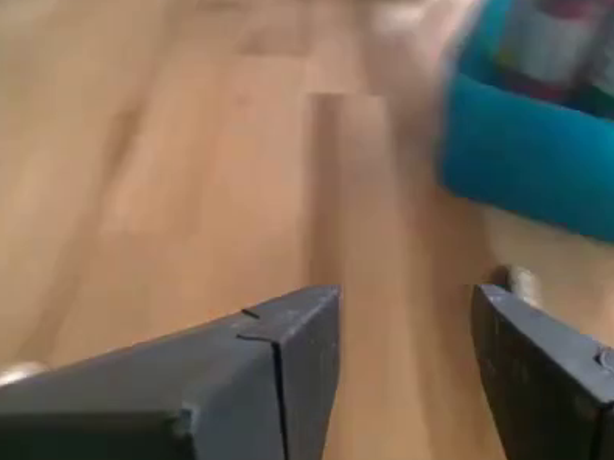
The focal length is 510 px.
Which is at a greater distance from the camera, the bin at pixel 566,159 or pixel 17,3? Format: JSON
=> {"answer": "pixel 17,3"}
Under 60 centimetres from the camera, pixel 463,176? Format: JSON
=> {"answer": true}
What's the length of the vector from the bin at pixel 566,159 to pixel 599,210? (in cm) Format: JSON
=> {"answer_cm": 3.4}
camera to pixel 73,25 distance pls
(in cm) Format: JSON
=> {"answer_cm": 37.3}
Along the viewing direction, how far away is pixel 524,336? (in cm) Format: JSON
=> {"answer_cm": 7.5}
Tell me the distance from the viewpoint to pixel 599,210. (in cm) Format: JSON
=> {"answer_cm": 22.0}
